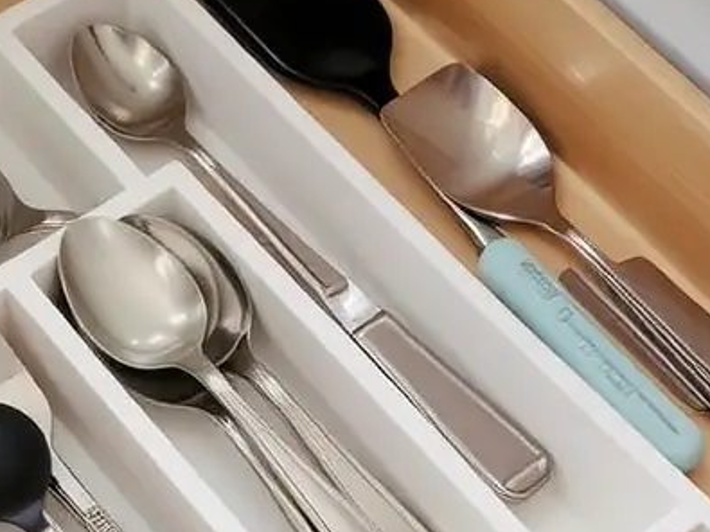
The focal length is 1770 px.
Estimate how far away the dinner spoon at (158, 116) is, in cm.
81.2
